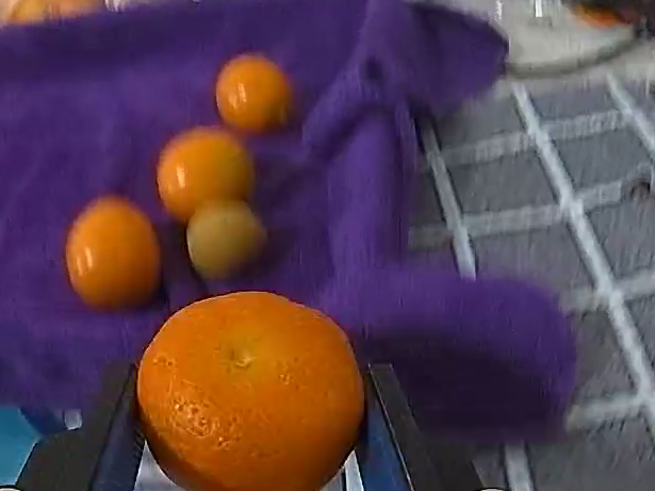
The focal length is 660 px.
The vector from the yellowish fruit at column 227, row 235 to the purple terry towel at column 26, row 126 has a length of 165 mm.
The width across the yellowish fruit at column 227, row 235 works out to 25 mm.
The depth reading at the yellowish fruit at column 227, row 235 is 209 mm.
